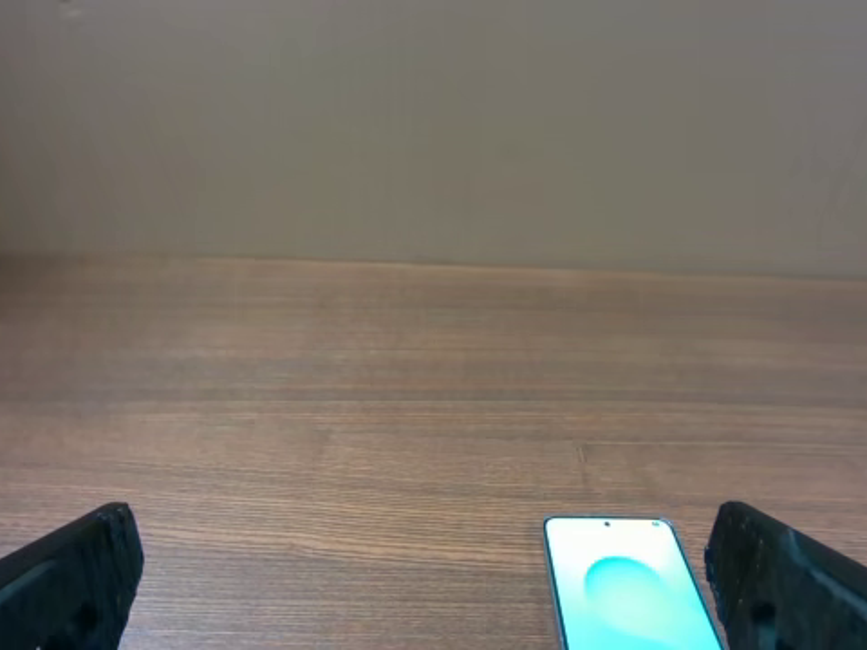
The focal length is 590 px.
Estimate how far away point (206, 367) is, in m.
0.453
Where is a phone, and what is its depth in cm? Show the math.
Pixel: (631, 605)
Opposite edges: (553, 583), (694, 583)
Size in the image = 694 − 553 = 141 px
Real size ≈ 7.0 cm
Depth = focal length × real size ÷ size in the image = 590 × 7.0 ÷ 141 = 29.3 cm
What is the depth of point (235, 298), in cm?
55.5
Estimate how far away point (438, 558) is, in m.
0.301
